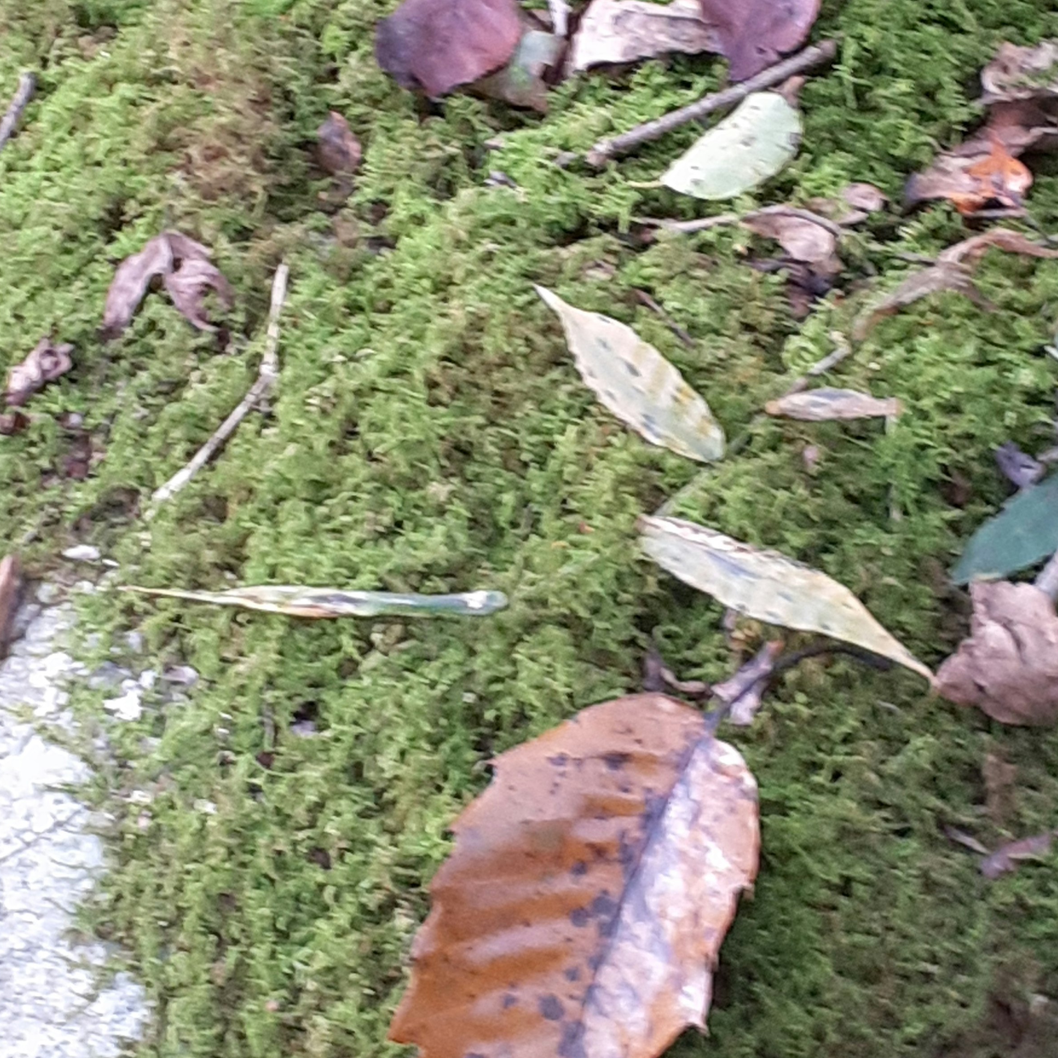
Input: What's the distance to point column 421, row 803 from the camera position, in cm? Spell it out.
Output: Forty-two centimetres
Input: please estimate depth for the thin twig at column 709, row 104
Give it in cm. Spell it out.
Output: Fifty centimetres
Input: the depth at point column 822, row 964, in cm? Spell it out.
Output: Forty centimetres
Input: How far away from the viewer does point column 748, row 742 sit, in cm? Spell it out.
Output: Forty-two centimetres
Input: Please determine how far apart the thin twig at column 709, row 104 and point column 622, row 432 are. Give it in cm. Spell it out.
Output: Nine centimetres
